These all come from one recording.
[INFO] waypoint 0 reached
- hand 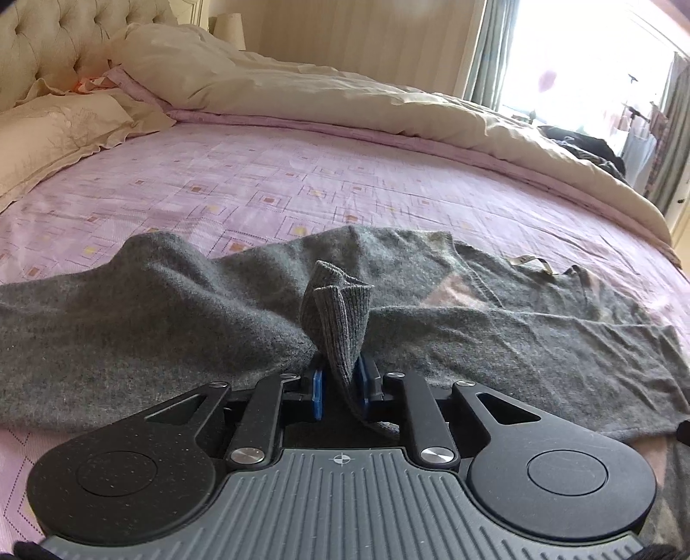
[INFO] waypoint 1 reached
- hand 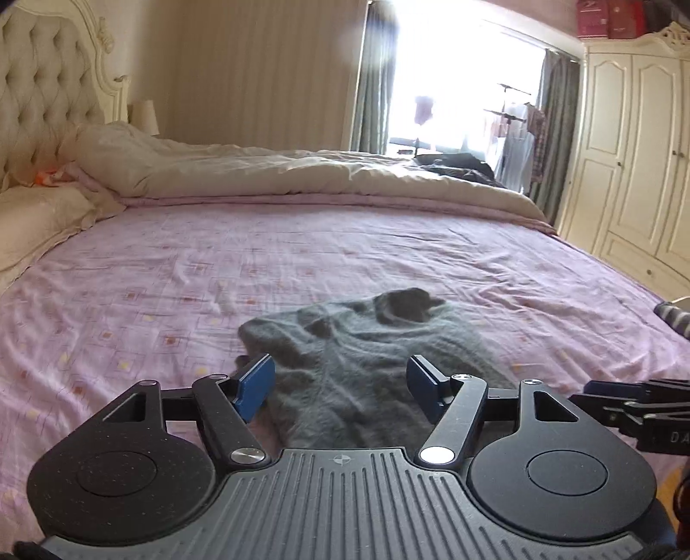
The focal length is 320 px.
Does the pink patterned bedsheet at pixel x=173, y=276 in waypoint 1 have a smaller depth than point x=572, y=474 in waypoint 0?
No
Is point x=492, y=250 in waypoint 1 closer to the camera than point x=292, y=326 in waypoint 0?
No
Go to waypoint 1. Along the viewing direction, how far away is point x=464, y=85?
87.4 inches
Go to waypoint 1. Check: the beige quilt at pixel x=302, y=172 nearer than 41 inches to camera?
Yes
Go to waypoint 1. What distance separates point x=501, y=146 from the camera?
81.9 inches
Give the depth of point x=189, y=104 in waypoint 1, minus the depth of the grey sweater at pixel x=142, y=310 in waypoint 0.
72.9 inches
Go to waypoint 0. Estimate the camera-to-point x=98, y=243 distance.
7.9 inches
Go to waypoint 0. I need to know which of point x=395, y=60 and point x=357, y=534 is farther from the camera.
Point x=395, y=60
